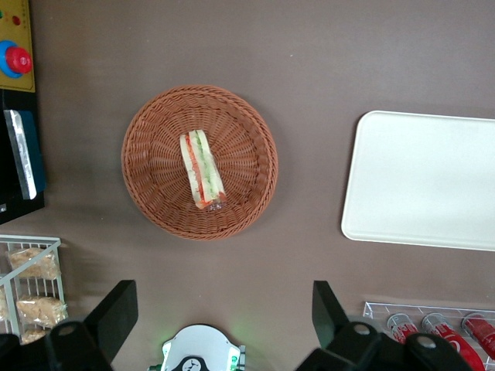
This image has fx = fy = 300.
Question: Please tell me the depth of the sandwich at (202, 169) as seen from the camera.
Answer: 0.521 meters

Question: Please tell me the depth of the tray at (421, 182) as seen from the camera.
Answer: 0.600 meters

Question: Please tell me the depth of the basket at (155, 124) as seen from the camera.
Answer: 0.570 meters

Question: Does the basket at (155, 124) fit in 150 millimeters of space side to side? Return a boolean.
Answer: False

